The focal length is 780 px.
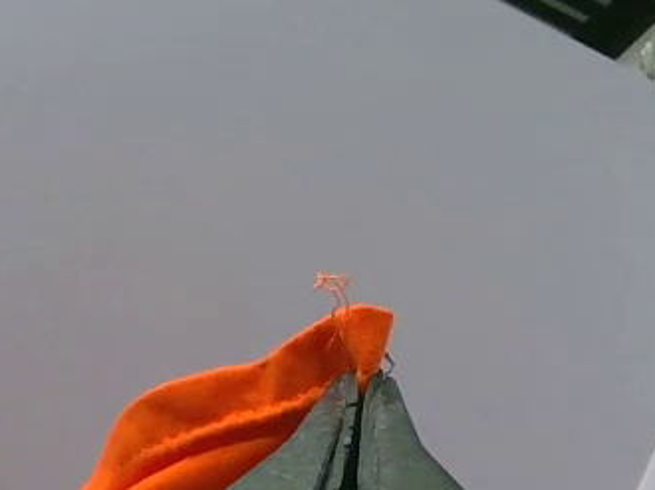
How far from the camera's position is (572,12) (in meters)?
2.12

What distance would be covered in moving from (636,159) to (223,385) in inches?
22.96

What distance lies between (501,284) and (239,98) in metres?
0.26

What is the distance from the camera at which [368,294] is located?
24.98 inches

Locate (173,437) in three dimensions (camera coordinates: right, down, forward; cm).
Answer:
(-3.4, 4.3, 17.6)

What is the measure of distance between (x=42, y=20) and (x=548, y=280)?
45.6 cm

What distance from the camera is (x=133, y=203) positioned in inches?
24.55

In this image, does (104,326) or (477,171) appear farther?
(477,171)

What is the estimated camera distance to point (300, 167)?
2.099 feet

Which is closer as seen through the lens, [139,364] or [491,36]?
[139,364]

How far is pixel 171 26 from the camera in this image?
0.64 m

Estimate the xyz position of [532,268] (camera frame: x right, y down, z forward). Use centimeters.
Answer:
(17.4, 2.0, 64.9)

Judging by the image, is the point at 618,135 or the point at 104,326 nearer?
the point at 104,326

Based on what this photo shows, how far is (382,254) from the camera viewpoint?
0.64 meters

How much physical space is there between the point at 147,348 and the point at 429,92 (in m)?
0.31

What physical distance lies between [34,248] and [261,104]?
207 millimetres

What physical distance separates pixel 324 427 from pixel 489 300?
547mm

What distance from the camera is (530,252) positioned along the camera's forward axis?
2.132 ft

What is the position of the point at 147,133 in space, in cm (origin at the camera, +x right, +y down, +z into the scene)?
(-13.9, -8.6, 63.2)

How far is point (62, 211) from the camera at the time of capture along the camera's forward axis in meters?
0.62

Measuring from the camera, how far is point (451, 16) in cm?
66.4
